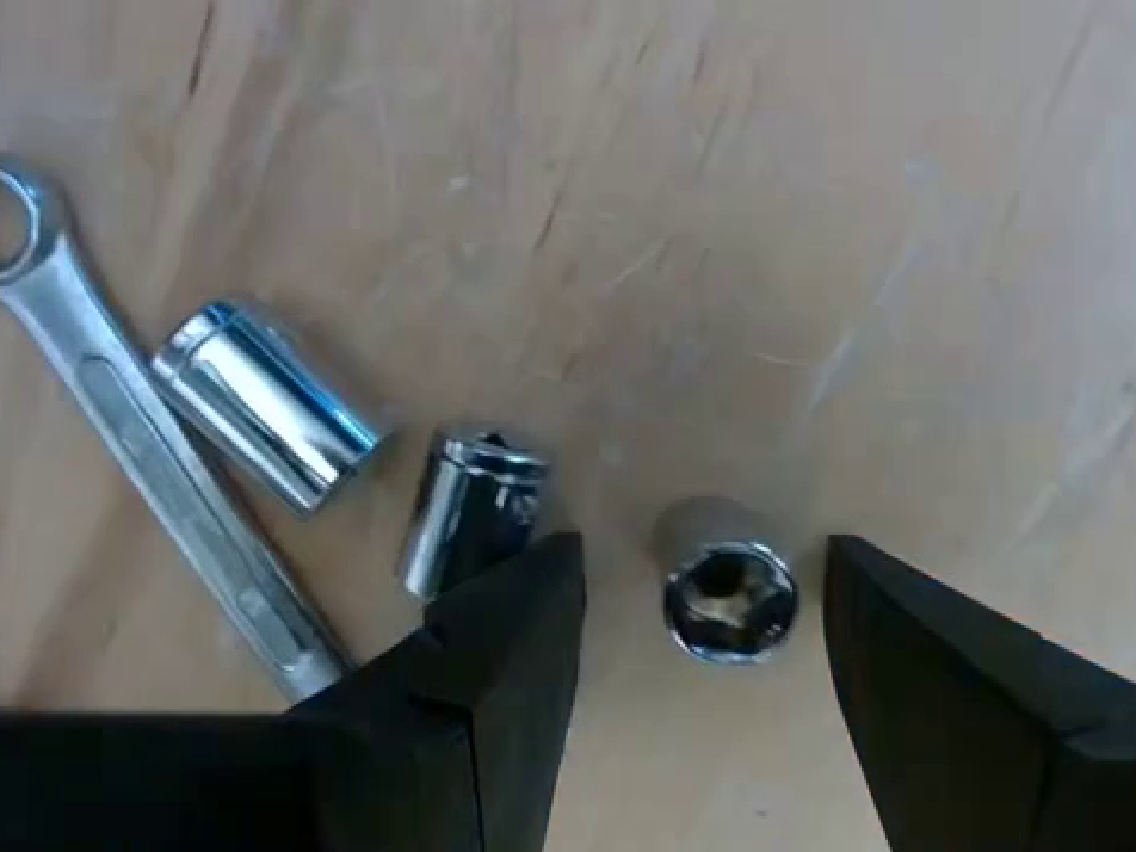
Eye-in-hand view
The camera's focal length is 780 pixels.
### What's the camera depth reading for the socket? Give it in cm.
10.0 centimeters

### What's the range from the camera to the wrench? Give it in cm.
10.1 centimeters

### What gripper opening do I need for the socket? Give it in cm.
1.7 centimeters

